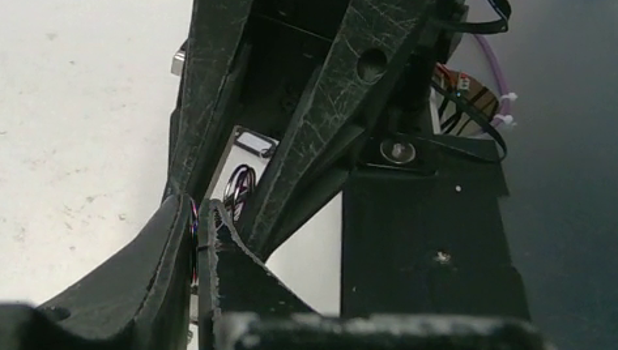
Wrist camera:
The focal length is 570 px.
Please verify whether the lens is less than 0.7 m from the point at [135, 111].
yes
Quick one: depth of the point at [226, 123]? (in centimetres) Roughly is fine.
I'd estimate 17 cm.
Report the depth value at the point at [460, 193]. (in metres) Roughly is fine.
The camera is 0.50 m from the point at [460, 193].
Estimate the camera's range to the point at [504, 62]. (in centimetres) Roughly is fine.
I'd estimate 63 cm.
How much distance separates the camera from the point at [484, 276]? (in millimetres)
452 mm or so.
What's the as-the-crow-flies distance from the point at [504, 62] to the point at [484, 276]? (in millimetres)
Around 271 mm, point to point.
